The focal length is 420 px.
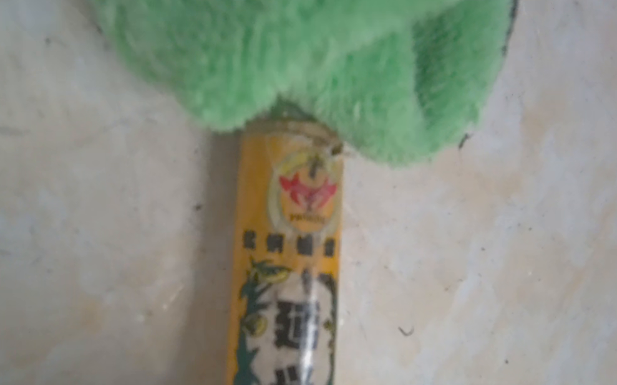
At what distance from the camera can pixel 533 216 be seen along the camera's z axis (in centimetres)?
14.1

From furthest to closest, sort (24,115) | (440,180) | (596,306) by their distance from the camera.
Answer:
(596,306) → (440,180) → (24,115)

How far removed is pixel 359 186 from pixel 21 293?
7.4 centimetres

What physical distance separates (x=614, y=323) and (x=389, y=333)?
0.12 metres

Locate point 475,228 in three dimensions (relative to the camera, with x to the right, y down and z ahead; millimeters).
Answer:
(47, 10, 127)

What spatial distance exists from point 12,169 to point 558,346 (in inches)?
6.76

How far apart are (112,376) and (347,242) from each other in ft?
0.19

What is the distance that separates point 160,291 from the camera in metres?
0.08

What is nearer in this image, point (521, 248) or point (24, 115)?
point (24, 115)

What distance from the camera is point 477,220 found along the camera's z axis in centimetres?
12.7

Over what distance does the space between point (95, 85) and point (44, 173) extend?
0.02m

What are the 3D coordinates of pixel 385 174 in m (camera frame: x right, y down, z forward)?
(0.018, -0.004, 0.108)

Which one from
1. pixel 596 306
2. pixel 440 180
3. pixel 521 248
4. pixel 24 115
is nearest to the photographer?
pixel 24 115

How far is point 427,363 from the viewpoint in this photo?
0.397 ft

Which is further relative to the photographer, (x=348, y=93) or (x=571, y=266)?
(x=571, y=266)

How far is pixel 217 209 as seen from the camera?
0.09 m

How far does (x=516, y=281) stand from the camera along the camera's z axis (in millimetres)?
139

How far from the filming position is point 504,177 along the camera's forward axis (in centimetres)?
13.1

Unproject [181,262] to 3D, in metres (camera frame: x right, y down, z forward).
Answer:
(-0.026, 0.014, 0.081)

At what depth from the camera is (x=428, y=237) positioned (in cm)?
11.7

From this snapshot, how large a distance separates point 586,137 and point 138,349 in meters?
0.15

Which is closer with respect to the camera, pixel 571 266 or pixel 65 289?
pixel 65 289

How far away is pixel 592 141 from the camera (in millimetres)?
153
